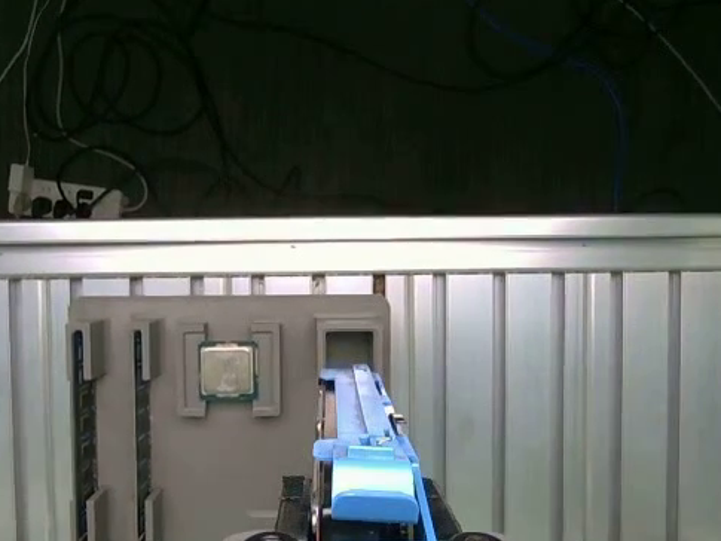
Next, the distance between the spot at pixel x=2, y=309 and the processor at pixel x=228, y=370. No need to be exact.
The distance of the spot at pixel x=2, y=309 from the processor at pixel x=228, y=370 is about 16 cm.
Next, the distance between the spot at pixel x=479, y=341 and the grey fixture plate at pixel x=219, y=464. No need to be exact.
The distance of the spot at pixel x=479, y=341 from the grey fixture plate at pixel x=219, y=464 is about 19 cm.
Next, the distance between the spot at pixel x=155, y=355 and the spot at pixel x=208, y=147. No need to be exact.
The distance of the spot at pixel x=155, y=355 from the spot at pixel x=208, y=147 is about 92 cm.
